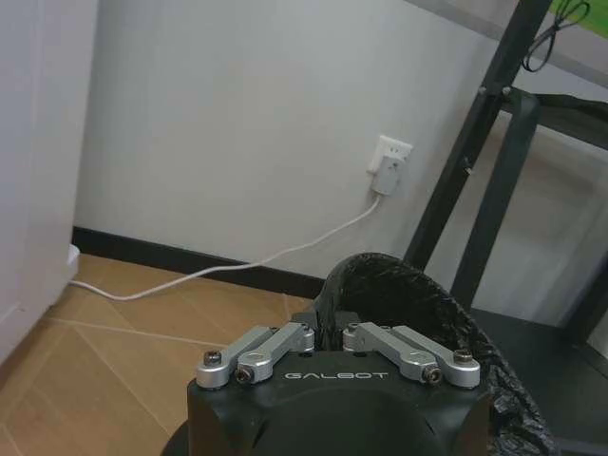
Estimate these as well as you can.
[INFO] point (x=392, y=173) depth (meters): 0.81
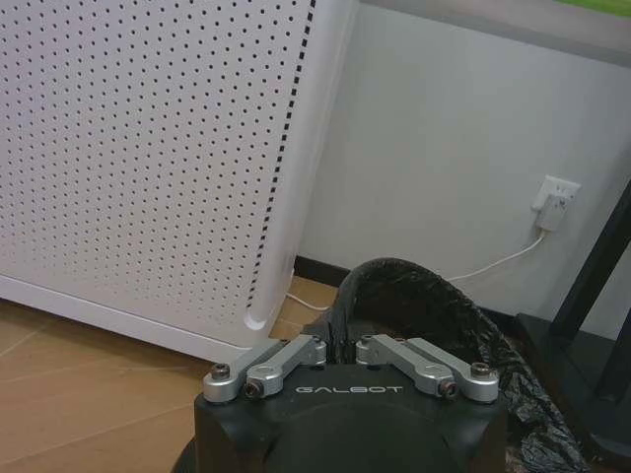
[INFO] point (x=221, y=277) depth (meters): 0.55
